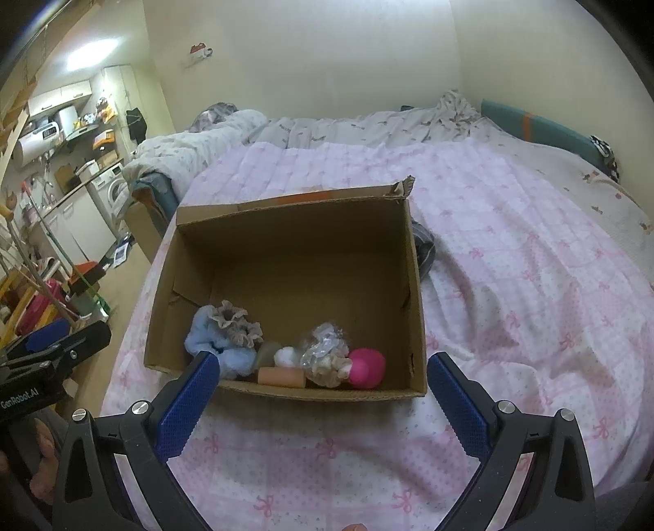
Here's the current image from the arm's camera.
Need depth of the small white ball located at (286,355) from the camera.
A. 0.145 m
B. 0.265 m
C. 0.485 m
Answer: B
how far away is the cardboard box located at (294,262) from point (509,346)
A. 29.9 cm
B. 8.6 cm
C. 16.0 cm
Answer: A
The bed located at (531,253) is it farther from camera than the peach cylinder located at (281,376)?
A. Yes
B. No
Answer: A
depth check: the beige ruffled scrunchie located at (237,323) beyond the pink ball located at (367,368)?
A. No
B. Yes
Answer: B
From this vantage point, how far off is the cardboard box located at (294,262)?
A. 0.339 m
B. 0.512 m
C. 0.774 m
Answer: A
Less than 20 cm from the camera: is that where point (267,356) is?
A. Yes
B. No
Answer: B
